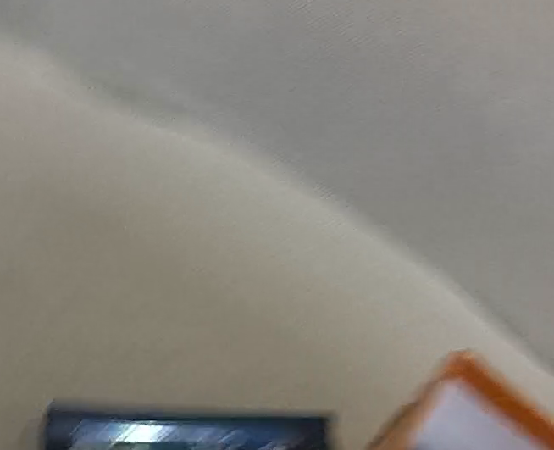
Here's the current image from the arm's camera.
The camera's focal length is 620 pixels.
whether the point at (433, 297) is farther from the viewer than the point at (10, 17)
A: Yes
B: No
B
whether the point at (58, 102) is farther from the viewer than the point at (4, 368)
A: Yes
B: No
A
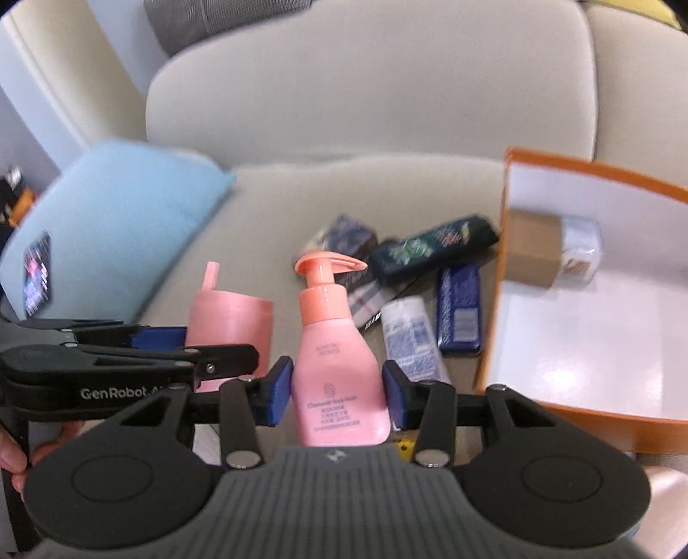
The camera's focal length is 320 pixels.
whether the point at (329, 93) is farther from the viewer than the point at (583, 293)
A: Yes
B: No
A
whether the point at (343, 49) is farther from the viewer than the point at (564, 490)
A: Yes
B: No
A
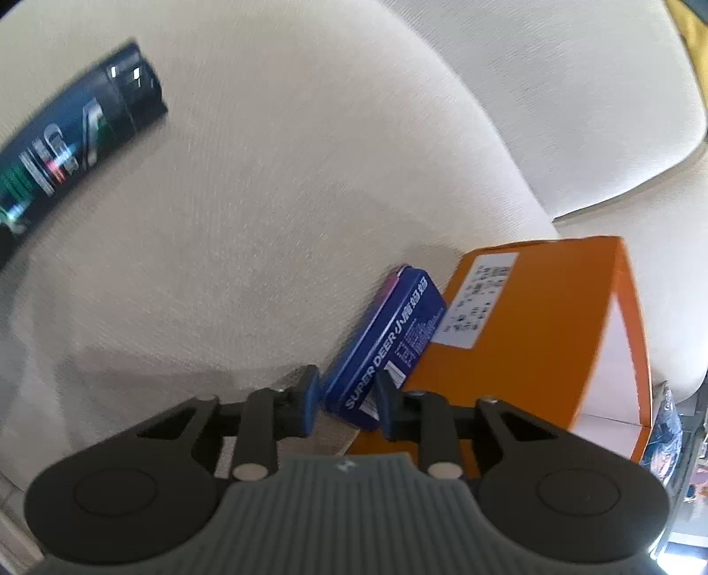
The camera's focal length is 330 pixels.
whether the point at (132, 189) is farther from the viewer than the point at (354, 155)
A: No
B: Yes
A
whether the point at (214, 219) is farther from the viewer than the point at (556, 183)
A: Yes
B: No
B
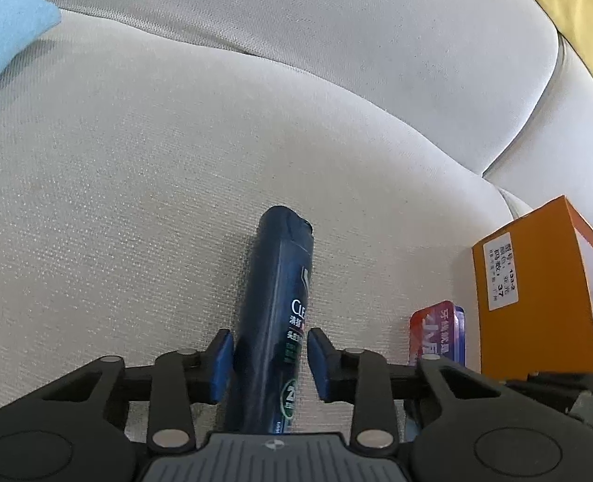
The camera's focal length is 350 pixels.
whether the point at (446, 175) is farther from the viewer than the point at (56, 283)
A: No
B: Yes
B
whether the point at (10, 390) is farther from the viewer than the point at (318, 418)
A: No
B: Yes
A
